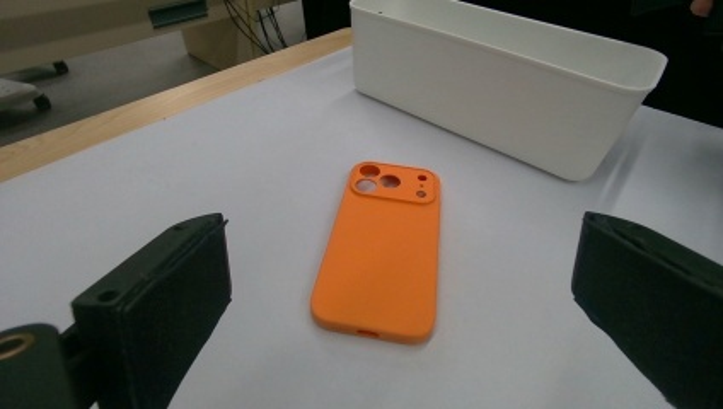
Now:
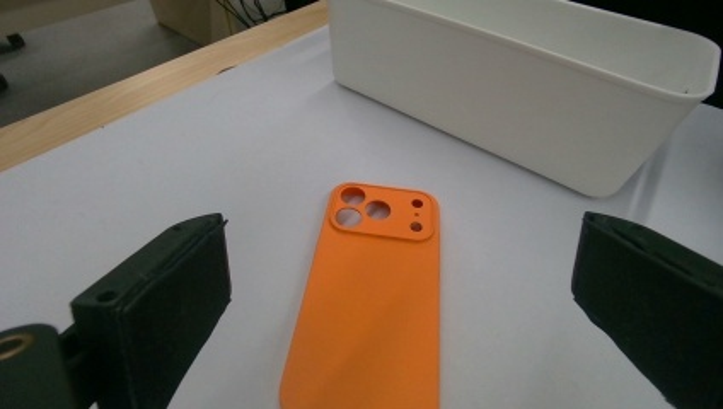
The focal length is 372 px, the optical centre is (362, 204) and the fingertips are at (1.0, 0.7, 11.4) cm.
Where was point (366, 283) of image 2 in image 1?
[379, 232]
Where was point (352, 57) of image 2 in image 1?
[371, 68]
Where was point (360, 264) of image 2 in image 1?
[375, 219]
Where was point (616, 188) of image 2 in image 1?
[590, 173]
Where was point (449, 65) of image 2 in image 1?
[451, 72]
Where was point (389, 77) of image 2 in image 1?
[402, 84]
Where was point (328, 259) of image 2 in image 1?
[349, 215]
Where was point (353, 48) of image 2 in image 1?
[372, 61]
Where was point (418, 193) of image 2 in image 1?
[423, 170]
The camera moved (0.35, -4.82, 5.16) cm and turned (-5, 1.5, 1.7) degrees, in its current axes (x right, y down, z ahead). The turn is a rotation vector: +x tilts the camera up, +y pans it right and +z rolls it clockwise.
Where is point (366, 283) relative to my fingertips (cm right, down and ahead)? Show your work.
In image 1: (379, 232)
Lens distortion: small
Without the rotation = (379, 232) rotated by (5, -1.5, -1.7) degrees = (370, 199)
Disparity in y = 199 − 283 = -84 px
Pixels from centre = 199 − 204 = -5 px
Depth = (focal length × move down − pixels from centre × move ahead) / disparity = (372 × (-4.82) − (-5) × 5.16) / (-84) = (-1793.04 − (-25.8)) / (-84) = -1767.24 / (-84) = 21.0 cm
Right of the camera = (x − centre x) × depth / focal length = (366 − 362) × 21.0 / 372 = 0.2 cm
Down from the camera = (y − centre y) × depth / focal length = (283 − 204) × 21.0 / 372 = 4.5 cm
Offset = (right, down, depth) − fingertips = (0.2, 4.5, 21.0) − (1.0, 0.7, 11.4) = (-0.8, 3.8, 9.6) cm
Between the fingers? no
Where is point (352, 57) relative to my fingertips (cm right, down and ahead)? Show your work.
In image 1: (371, 68)
Lens distortion: small
Without the rotation = (371, 68) rotated by (5, -1.5, -1.7) degrees = (357, 30)
Disparity in y = 30 − 57 = -27 px
Pixels from centre = 30 − 204 = -174 px
Depth = (focal length × move down − pixels from centre × move ahead) / disparity = (372 × (-4.82) − (-174) × 5.16) / (-27) = (-1793.04 − (-897.84)) / (-27) = -895.2 / (-27) = 33.2 cm
Right of the camera ≈ -0.9 cm
Down from the camera ≈ -13.3 cm
Offset = (right, down, depth) − fingertips = (-0.9, -13.3, 33.2) − (1.0, 0.7, 11.4) = (-1.9, -14.0, 21.8) cm
Between the fingers? no
